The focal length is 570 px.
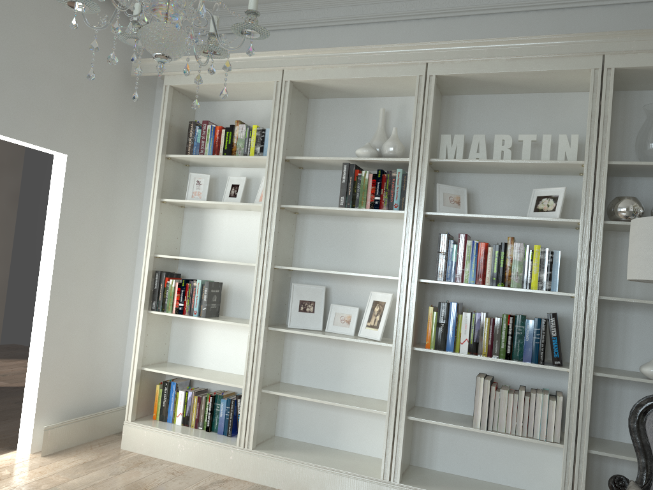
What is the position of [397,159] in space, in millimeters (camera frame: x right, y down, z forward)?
(441, -532, 3511)

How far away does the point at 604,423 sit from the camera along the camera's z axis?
129 inches

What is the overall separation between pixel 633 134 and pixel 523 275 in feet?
3.58

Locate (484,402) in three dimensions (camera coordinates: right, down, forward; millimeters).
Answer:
(897, 894, 3202)

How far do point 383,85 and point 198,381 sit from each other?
2532 millimetres

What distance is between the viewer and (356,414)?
3803 mm

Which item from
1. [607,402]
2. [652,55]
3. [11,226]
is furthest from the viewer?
[11,226]

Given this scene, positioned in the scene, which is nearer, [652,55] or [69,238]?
[652,55]

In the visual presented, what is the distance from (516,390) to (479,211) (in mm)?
1122

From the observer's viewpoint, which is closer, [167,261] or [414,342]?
[414,342]

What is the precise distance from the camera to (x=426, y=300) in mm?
3700

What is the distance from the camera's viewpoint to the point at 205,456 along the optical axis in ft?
12.3

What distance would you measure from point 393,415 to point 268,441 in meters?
1.00

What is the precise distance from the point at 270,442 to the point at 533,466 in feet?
5.51

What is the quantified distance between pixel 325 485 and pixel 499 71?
8.76 feet

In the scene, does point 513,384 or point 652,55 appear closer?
point 652,55

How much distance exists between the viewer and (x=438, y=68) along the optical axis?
342 centimetres

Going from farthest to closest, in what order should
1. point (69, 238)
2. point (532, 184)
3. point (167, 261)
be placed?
point (167, 261), point (69, 238), point (532, 184)

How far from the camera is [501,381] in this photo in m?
3.49

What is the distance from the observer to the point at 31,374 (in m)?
3.78

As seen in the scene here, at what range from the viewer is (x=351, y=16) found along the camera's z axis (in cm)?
402

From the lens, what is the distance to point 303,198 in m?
4.08

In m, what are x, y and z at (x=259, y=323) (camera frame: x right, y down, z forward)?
(-0.44, 0.51, 3.70)
